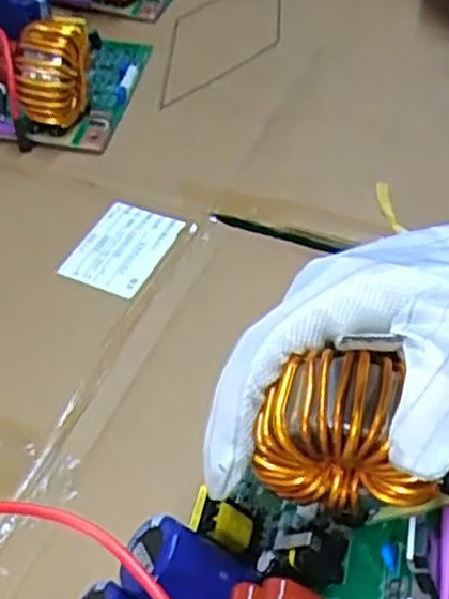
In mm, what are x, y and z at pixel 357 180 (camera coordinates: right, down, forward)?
(84, -75, 483)

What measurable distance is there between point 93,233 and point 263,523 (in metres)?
0.227

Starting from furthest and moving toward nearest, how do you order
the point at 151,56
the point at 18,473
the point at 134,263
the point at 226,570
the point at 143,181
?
the point at 151,56
the point at 143,181
the point at 134,263
the point at 18,473
the point at 226,570

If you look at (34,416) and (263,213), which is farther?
(263,213)

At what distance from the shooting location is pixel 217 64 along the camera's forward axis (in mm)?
655

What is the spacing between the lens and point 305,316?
0.254 metres

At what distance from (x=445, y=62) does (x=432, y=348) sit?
1.293 ft

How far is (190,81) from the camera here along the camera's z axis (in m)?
0.675

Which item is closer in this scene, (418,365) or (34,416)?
(418,365)

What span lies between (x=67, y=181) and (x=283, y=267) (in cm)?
15.9

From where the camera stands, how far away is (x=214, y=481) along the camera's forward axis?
0.249 m

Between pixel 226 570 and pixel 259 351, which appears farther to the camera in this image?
pixel 226 570

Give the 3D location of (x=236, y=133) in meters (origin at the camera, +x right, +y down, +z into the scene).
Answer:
(0.009, -0.113, 0.525)

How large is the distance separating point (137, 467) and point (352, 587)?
0.461 feet

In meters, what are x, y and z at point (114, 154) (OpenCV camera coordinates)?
(-0.072, -0.096, 0.514)

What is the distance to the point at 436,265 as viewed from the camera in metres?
0.273

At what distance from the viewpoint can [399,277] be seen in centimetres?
26.4

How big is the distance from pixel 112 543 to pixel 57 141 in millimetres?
330

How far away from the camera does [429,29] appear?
0.600 m

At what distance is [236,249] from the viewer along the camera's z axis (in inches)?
18.17

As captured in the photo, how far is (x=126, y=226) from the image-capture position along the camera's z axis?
0.475 metres

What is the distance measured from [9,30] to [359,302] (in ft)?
1.365

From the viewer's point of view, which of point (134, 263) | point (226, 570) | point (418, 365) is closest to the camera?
point (418, 365)
